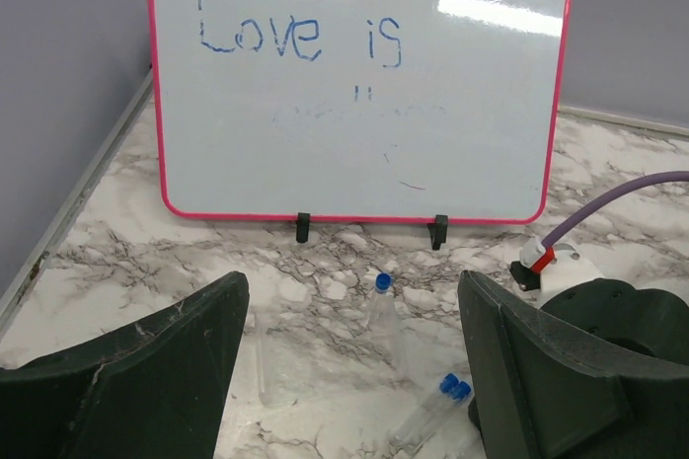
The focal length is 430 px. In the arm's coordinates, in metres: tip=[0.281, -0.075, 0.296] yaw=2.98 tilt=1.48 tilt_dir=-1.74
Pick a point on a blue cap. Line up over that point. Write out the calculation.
Blue cap: at (388, 283)
Spot straight below the gripper: (323, 427)
Error right in the picture ≈ 0.058 m
Error up in the picture ≈ 0.136 m
Picture right, in the arm's axes = (cos(yaw), sin(yaw)) = (cos(2.98), sin(2.98)) = (-0.987, 0.161)
Picture up, in the arm's axes = (-sin(yaw), cos(yaw)) = (-0.161, -0.987)
Move = error right × picture right + error up × picture up = 0.058 × (-0.987, 0.161) + 0.136 × (-0.161, -0.987) = (-0.079, -0.125) m
Target = tip + move = (0.281, -0.075) + (-0.079, -0.125) = (0.202, -0.200) m
Length of the move = √((-0.079)² + (-0.125)²) = 0.148 m
Already lined up (within 0.02 m)? 0.148 ≥ 0.02, so no
